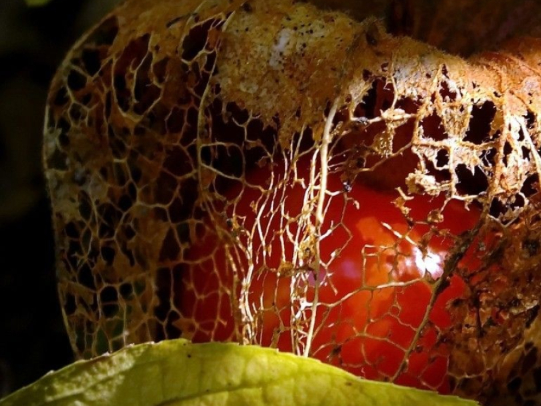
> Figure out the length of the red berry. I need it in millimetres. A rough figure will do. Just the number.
17
